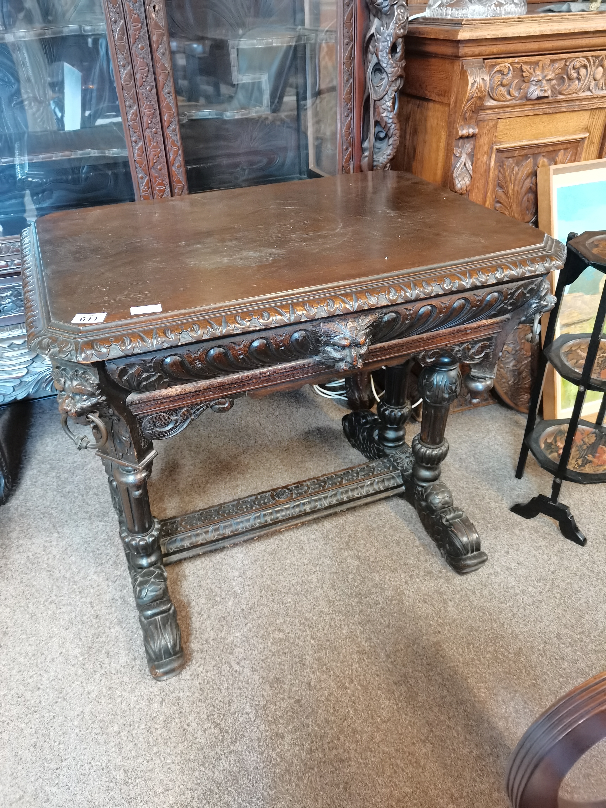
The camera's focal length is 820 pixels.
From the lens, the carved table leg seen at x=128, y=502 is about 146 centimetres away.
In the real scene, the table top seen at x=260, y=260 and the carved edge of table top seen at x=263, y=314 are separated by 17 centimetres, point to point.
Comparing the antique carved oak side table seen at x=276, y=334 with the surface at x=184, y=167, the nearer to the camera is the antique carved oak side table seen at x=276, y=334.
